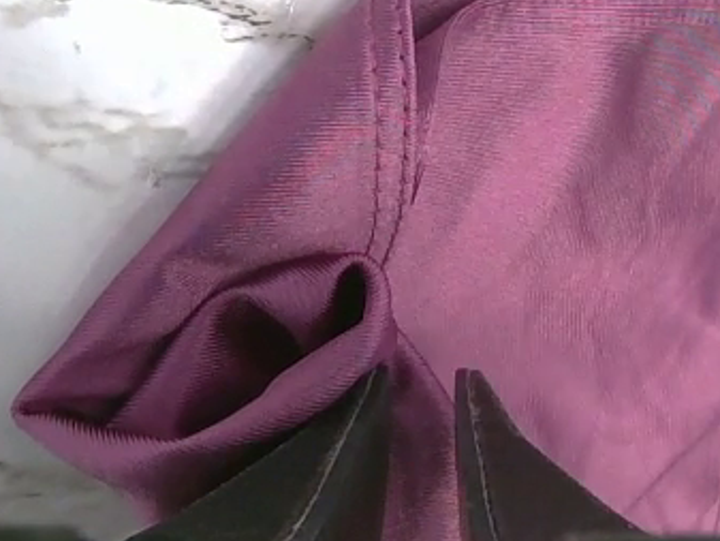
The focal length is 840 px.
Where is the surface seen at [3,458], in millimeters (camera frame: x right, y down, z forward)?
(-50, 26, 123)

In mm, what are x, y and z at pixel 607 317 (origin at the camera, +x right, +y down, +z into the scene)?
(60, 11, 198)

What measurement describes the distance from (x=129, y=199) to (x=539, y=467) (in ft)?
0.22

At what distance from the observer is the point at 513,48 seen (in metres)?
0.15

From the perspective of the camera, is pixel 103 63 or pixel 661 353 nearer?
pixel 103 63

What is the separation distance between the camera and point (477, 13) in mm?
145

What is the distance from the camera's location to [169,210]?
125mm

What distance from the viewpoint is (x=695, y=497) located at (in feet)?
0.83

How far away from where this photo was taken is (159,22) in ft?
0.38

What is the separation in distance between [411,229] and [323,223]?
21mm

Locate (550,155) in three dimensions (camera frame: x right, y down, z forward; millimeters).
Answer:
(39, -24, 168)

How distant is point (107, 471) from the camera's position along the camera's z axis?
0.404 feet

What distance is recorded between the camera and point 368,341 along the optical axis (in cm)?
13.8

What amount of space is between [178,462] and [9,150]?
0.160ft

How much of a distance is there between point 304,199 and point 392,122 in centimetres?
2.0

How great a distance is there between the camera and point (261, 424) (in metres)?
0.13

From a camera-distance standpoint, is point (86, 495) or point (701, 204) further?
point (701, 204)

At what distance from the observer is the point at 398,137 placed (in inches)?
5.49

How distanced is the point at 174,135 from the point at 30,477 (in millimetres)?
54

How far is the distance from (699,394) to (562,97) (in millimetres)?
114

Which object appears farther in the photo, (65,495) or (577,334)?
(577,334)

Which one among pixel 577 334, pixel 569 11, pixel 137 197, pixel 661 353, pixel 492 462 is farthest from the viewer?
pixel 661 353

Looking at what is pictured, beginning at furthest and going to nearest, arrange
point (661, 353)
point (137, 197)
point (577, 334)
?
point (661, 353) → point (577, 334) → point (137, 197)
